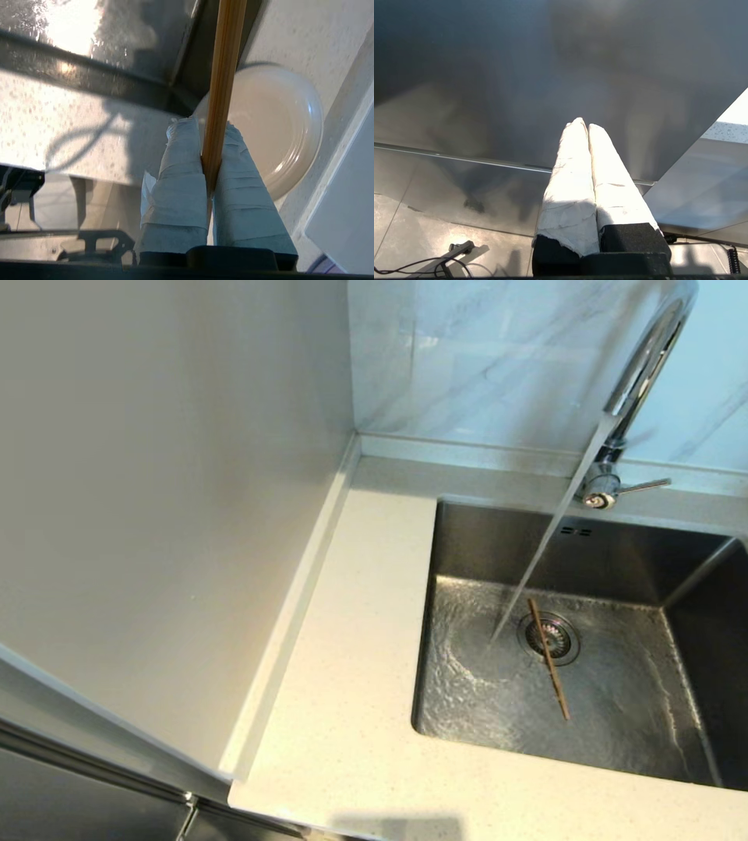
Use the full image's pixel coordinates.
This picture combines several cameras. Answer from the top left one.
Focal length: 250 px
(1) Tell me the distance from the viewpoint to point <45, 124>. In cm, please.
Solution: 25.9 centimeters
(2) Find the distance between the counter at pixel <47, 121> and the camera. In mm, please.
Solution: 258 millimeters
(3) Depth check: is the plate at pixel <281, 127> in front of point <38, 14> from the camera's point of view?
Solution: yes
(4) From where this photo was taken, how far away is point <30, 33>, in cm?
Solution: 40.2 centimeters
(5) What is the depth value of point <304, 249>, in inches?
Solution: 16.7 inches
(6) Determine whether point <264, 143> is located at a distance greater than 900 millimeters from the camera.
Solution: no
